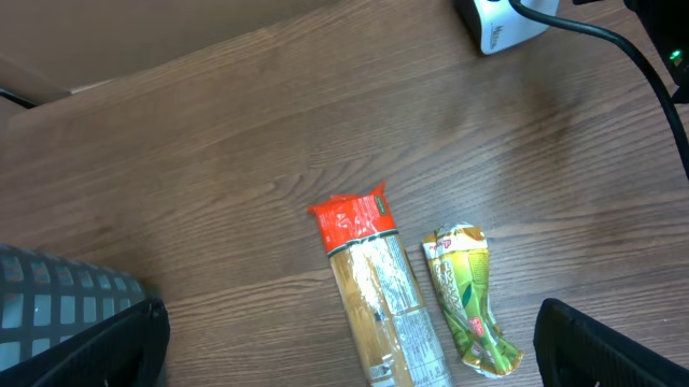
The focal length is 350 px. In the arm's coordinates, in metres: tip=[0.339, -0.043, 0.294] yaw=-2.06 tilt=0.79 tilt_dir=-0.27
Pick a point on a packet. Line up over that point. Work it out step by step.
Packet: at (395, 338)
Spot straight below the gripper: (401, 309)
Error right in the picture ≈ -0.006 m
Error up in the picture ≈ -0.026 m
Picture right, in the arm's axes = (cos(yaw), sin(yaw)) = (cos(-2.06), sin(-2.06)) = (-0.470, -0.883)
Picture up, in the arm's axes = (-sin(yaw), cos(yaw)) = (0.883, -0.470)
Move = error right · picture right + error up · picture up = -0.006 · (-0.470, -0.883) + (-0.026) · (0.883, -0.470) = (-0.020, 0.018) m
Goal = tip + move = (0.339, -0.043) + (-0.020, 0.018) = (0.319, -0.025) m
Distance to move = √((-0.020)² + 0.018²) = 0.027 m
Already lined up (within 0.02 m)? 0.027 ≥ 0.02, so no
